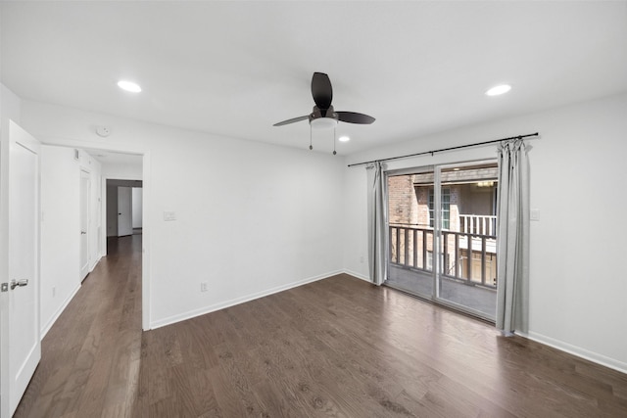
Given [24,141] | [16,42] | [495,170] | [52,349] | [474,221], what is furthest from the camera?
[474,221]

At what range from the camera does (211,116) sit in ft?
8.46

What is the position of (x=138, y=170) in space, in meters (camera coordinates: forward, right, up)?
(6.76, -5.09, 1.11)

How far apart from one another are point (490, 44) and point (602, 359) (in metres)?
2.97

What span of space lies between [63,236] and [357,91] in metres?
4.40

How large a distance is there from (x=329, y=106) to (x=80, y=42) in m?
1.57

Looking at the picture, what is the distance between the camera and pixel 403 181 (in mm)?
4281

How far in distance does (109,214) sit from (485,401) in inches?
445

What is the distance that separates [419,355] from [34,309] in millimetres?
3467

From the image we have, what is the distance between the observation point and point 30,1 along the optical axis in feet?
3.65

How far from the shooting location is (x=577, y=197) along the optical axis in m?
2.28

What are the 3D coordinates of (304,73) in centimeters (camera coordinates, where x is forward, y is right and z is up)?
(171, -7, 100)

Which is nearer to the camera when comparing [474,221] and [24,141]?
[24,141]

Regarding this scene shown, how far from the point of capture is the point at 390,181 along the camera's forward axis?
13.8ft

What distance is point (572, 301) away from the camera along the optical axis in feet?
7.59

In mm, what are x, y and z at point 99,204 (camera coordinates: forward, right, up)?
(5836, -5382, 123)

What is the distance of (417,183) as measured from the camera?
13.6ft

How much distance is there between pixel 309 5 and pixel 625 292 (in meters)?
3.42

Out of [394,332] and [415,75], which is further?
[394,332]

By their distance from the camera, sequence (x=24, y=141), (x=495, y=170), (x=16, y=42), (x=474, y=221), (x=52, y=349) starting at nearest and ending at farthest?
(x=16, y=42) → (x=24, y=141) → (x=52, y=349) → (x=495, y=170) → (x=474, y=221)

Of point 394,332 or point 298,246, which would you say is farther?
point 298,246

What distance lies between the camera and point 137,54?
150 cm

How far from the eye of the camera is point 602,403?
1.73 meters
